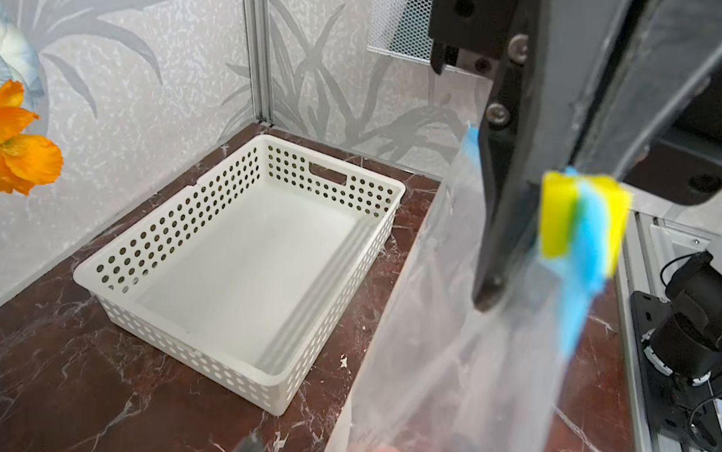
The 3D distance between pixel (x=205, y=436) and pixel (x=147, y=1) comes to 22.3 in.
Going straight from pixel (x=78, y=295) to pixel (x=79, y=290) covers 0.4 in.
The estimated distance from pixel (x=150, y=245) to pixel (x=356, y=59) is 19.8 in.
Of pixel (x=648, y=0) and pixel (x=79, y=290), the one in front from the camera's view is pixel (x=648, y=0).
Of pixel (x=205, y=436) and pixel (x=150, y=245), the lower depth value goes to pixel (x=205, y=436).
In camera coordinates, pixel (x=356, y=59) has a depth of 30.6 in.
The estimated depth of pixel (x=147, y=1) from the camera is 23.0 in.
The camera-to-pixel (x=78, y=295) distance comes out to 19.0 in.
